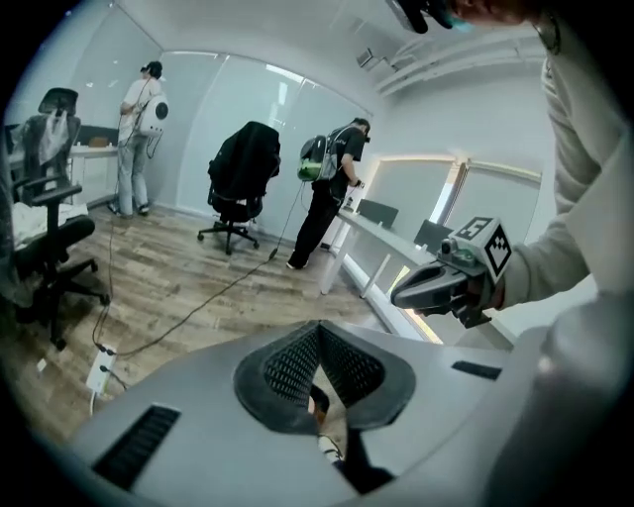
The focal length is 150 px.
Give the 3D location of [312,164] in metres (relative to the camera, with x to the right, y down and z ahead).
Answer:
(-0.048, -0.741, 1.184)

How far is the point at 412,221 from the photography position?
148.7cm

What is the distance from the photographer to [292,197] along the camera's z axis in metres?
2.19

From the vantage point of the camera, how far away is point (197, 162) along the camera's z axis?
5.163 ft

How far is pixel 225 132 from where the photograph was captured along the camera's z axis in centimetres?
152.5

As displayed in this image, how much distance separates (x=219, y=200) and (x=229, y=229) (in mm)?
419

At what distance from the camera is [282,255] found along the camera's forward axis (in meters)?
1.82

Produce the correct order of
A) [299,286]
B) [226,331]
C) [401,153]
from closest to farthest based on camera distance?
[226,331] < [299,286] < [401,153]

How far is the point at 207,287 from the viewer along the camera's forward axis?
2.969ft

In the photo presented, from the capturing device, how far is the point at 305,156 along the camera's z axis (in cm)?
123.2

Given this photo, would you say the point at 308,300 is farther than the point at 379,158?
No

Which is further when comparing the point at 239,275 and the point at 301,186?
the point at 301,186

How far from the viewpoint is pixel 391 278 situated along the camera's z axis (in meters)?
1.66

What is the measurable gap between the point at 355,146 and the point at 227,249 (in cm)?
152.3

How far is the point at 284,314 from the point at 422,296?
101.1 centimetres

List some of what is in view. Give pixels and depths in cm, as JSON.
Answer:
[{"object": "green backpack", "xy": [313, 159], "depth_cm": 117.5}, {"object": "black chair", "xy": [244, 174], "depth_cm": 103.1}]

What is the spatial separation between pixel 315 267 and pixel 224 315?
4.068 feet

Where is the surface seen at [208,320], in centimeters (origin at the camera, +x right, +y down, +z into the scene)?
(-63.1, 40.2, 70.5)
